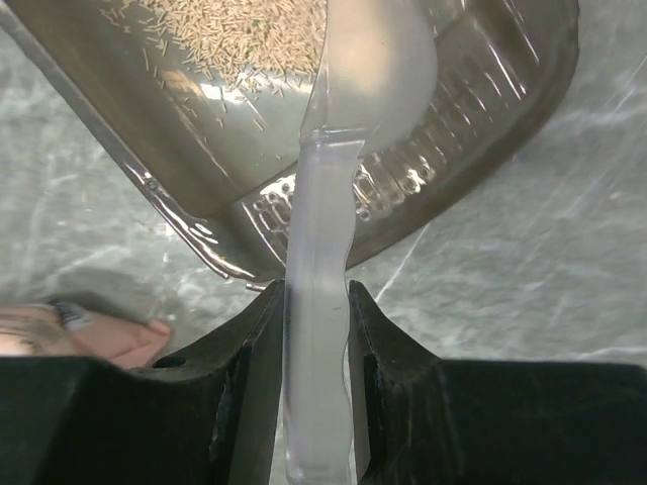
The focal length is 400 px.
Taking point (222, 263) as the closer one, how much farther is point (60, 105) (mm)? 77 millimetres
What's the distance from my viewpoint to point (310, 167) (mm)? 141 millimetres
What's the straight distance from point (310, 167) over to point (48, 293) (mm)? 360 millimetres
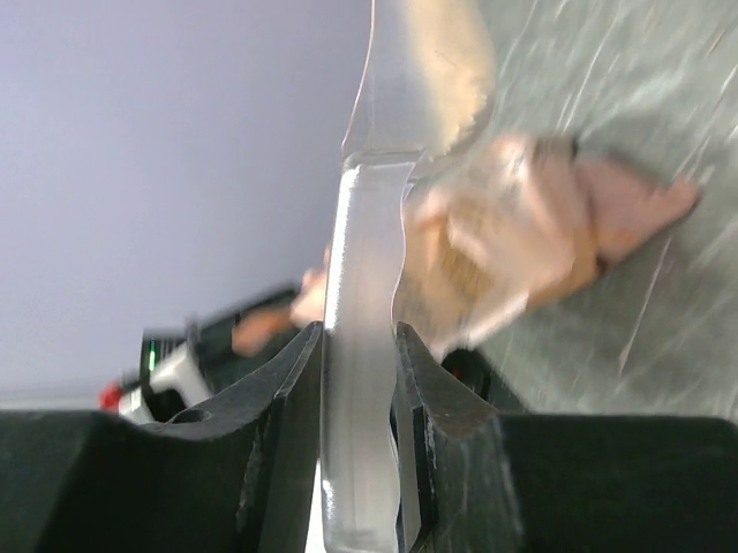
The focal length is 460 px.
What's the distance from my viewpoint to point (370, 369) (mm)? 128 millimetres
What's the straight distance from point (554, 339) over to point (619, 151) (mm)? 174 millimetres
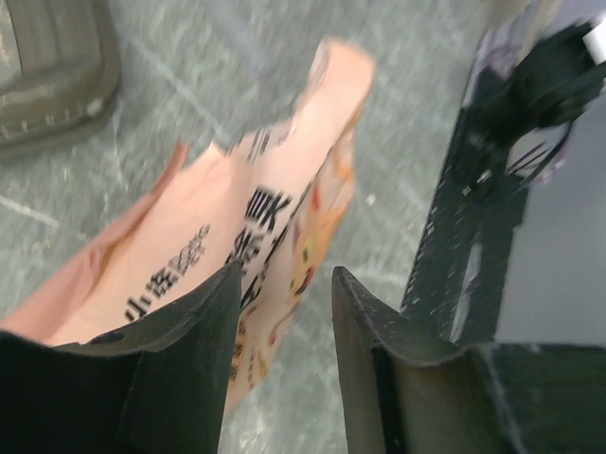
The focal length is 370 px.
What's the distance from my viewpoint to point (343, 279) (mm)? 123 millimetres
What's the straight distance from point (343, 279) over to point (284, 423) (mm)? 264 millimetres
